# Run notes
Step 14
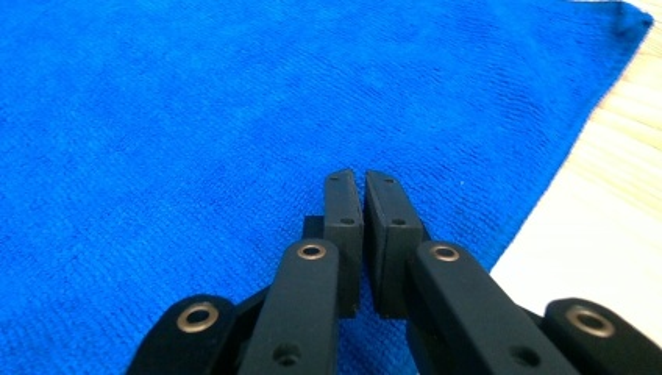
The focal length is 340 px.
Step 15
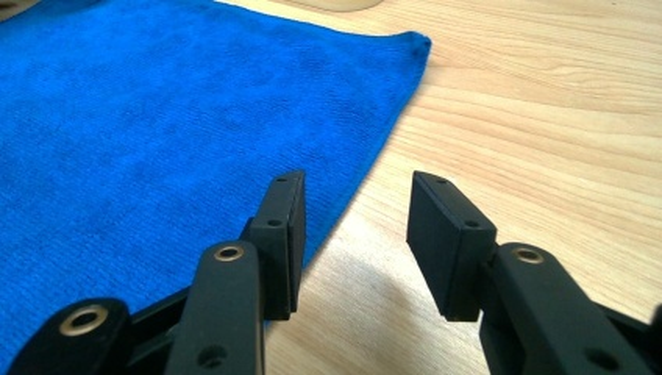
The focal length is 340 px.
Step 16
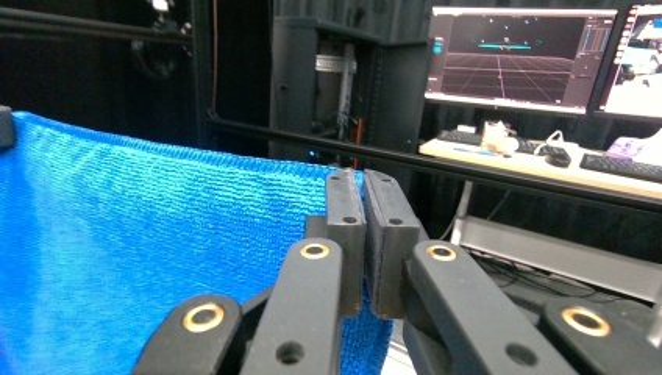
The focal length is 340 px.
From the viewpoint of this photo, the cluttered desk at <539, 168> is 39.0 inches away.
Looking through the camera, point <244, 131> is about 50.3 inches away.
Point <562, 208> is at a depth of 64.0 inches.
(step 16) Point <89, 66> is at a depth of 44.0 inches.
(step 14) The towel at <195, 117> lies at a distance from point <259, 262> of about 3.2 inches.
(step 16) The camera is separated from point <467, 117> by 68.1 inches.
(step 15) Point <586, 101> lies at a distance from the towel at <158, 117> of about 8.8 inches.
